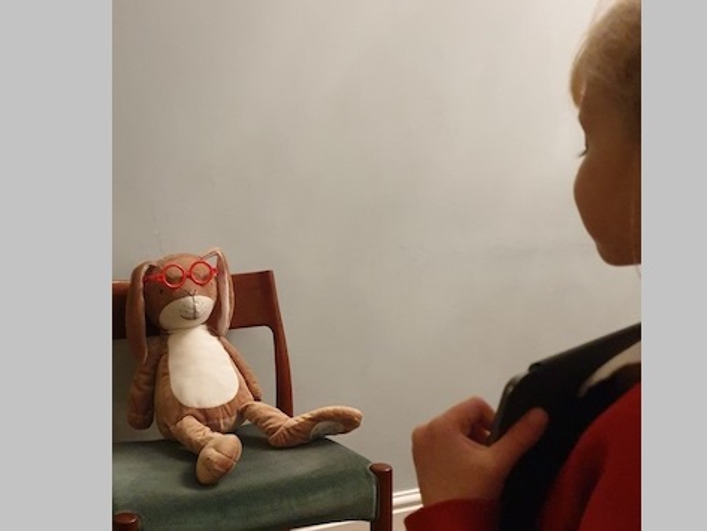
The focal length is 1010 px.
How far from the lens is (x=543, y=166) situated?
37.5 inches

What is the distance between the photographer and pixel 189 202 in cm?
116

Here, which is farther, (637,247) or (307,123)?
(307,123)

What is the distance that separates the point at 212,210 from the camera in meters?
1.17

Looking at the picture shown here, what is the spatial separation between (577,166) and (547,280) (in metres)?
0.15

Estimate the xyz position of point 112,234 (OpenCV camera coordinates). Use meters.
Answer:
(-0.28, -0.04, 1.16)

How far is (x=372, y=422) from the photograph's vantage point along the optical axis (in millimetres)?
1125

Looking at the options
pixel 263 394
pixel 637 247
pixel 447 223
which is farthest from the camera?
pixel 263 394

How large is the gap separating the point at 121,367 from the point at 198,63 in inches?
16.1

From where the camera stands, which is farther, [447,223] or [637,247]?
[447,223]

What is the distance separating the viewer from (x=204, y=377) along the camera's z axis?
1337 millimetres

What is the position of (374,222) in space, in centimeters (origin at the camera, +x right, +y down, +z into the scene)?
(2, -5, 112)

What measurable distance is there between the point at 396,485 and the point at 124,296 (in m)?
0.42

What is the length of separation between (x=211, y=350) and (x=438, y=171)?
440mm

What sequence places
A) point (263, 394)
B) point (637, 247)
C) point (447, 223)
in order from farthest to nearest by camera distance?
point (263, 394), point (447, 223), point (637, 247)

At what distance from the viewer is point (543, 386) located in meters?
0.90

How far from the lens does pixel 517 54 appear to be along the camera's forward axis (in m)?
0.97

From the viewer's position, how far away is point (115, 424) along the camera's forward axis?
1297 mm

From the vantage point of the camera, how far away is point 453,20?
1043 mm

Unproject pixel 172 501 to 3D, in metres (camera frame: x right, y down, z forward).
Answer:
(-0.22, 0.29, 1.25)

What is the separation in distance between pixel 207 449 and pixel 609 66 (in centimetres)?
73

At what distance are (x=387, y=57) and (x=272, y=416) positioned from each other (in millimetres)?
483

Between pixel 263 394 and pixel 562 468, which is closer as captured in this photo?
pixel 562 468
